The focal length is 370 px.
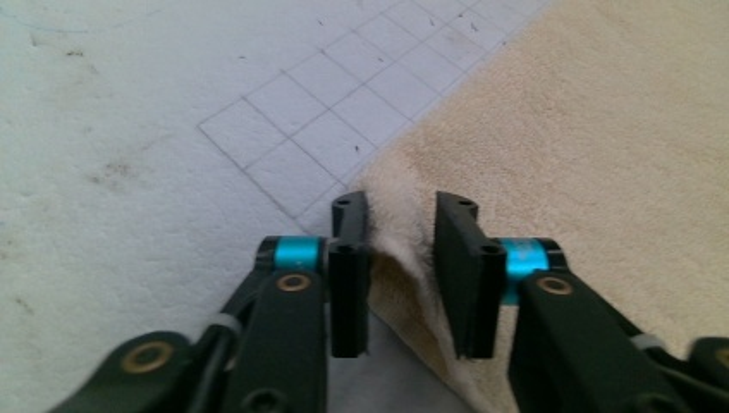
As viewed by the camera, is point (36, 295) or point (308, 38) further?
point (308, 38)

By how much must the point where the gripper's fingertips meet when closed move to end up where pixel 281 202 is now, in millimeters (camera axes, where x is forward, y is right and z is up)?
(3, -36, 9)

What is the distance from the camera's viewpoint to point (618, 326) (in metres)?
0.060

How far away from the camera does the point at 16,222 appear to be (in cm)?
10.1

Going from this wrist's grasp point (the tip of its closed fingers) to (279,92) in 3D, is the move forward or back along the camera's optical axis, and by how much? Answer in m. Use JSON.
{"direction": "forward", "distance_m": 0.023}

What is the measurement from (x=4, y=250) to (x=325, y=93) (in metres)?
0.105

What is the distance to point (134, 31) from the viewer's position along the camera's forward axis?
14.0 centimetres

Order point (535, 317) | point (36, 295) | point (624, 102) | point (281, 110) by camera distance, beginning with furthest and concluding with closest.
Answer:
point (624, 102), point (281, 110), point (36, 295), point (535, 317)

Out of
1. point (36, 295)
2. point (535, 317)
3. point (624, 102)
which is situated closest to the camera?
point (535, 317)

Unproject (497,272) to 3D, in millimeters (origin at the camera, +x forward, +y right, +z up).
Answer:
(73, 26, -13)

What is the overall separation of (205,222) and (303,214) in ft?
0.094

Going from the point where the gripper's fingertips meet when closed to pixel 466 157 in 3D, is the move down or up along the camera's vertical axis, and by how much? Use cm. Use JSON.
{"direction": "up", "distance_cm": 2.4}

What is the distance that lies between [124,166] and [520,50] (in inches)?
6.57

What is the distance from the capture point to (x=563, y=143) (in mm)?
147

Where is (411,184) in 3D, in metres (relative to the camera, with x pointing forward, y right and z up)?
(0.109, 0.014, 0.006)

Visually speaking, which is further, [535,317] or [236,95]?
[236,95]

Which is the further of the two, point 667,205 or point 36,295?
point 667,205

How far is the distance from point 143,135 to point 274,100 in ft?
0.145

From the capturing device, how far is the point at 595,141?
0.493 ft

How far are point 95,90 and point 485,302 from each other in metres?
0.139

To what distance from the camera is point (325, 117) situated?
0.442 ft

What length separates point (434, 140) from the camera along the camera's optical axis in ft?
0.409

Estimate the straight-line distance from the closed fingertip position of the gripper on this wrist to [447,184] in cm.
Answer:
2.1

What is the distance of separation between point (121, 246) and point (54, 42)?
0.286 feet

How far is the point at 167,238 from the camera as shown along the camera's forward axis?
0.105 m

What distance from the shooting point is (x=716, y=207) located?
143 millimetres

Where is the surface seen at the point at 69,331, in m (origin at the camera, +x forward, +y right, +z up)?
(0.091, -0.072, -0.030)
